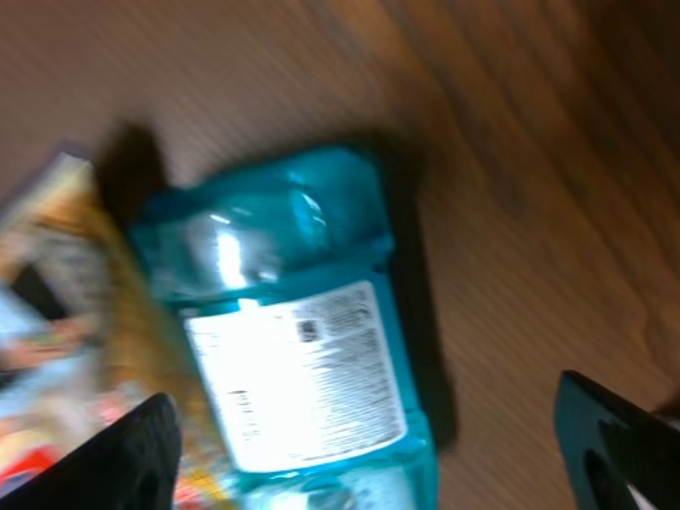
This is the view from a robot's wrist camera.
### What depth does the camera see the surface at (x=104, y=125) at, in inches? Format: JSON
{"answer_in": 6.6}

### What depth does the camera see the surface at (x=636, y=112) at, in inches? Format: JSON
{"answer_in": 6.1}

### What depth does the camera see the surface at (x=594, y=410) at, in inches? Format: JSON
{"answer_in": 3.2}

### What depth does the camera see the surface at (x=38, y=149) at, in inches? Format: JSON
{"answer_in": 6.7}

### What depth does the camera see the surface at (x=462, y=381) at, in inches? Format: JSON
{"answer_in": 7.1}

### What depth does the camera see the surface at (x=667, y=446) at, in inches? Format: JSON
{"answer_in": 2.6}

